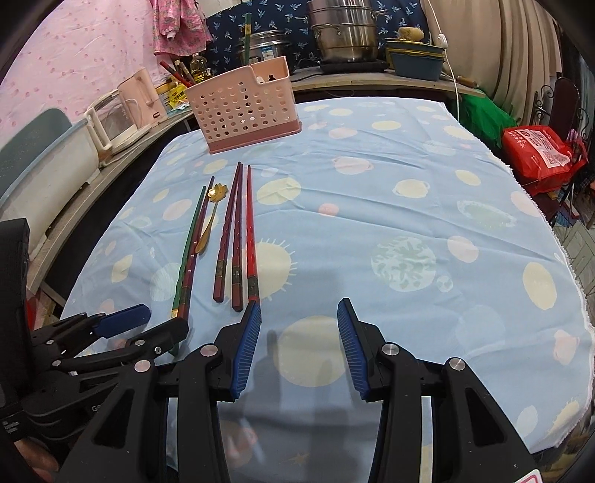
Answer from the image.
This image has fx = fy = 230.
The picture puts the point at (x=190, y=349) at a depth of 152 millimetres.
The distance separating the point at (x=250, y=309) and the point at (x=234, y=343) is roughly 29 millimetres.
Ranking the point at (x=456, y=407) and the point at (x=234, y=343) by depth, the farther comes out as the point at (x=234, y=343).
